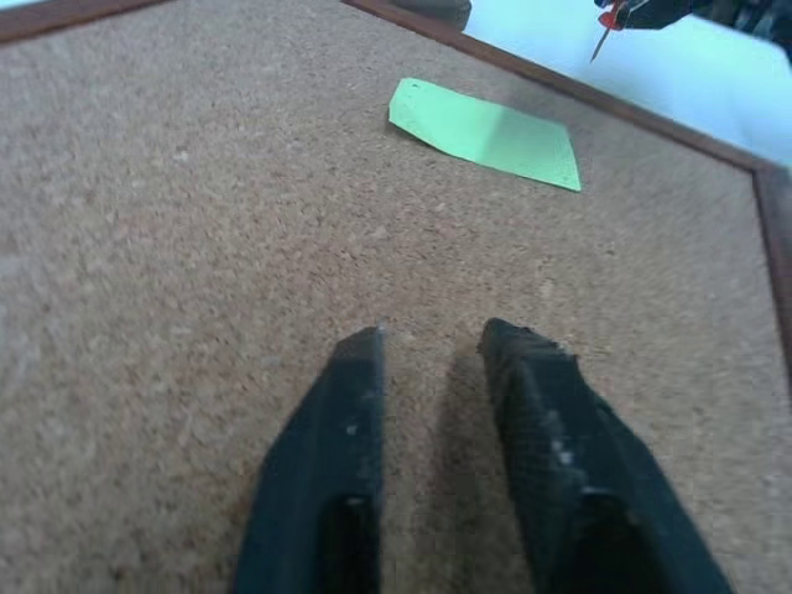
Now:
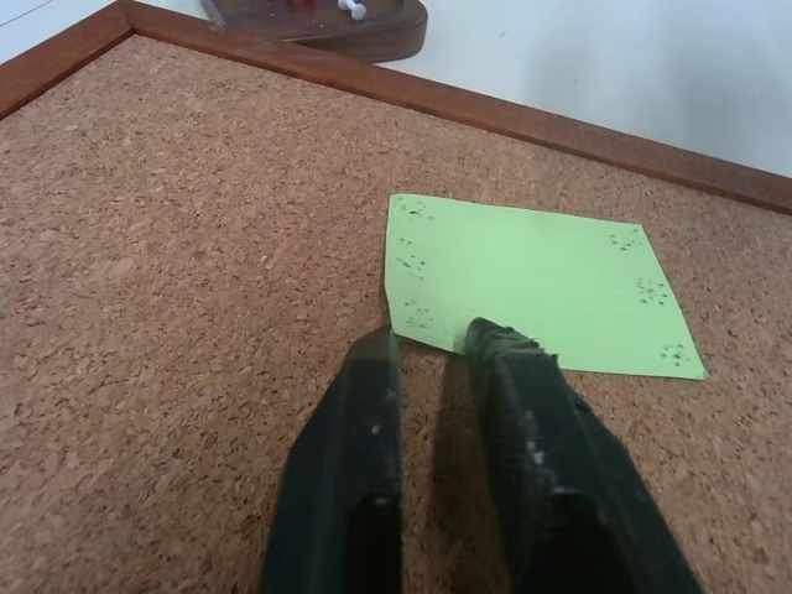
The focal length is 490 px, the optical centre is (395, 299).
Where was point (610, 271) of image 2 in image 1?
[562, 141]
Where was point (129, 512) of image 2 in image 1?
[270, 151]
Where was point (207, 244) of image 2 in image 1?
[316, 72]
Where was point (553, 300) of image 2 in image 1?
[521, 141]
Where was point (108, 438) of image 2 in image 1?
[259, 125]
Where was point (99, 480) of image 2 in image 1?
[255, 137]
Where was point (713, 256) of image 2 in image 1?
[633, 153]
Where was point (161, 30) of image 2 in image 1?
out of view
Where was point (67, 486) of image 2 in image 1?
[238, 135]
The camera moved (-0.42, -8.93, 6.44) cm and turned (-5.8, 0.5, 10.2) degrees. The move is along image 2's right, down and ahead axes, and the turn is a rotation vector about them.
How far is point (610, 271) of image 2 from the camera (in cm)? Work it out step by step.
Match in image 1: (562, 141)
Lens distortion: small
Without the rotation = (562, 141) rotated by (5.8, -0.5, -10.2) degrees = (528, 57)
Disparity in y = 57 - 271 = -214 px
Pixels from centre = 57 - 299 = -242 px
Depth = (focal length * move down - pixels from centre * move ahead) / disparity = (490 * (-8.93) - (-242) * 6.44) / (-214) = (-4375.7 - (-1558.48)) / (-214) = -2817.22 / (-214) = 13.2 cm
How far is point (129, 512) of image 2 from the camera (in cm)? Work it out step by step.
Match in image 1: (270, 151)
Lens distortion: small
Without the rotation = (270, 151) rotated by (5.8, -0.5, -10.2) degrees = (231, 121)
Disparity in y = 121 - 512 = -391 px
Pixels from centre = 121 - 299 = -178 px
Depth = (focal length * move down - pixels from centre * move ahead) / disparity = (490 * (-8.93) - (-178) * 6.44) / (-391) = (-4375.7 - (-1146.32)) / (-391) = -3229.38 / (-391) = 8.3 cm
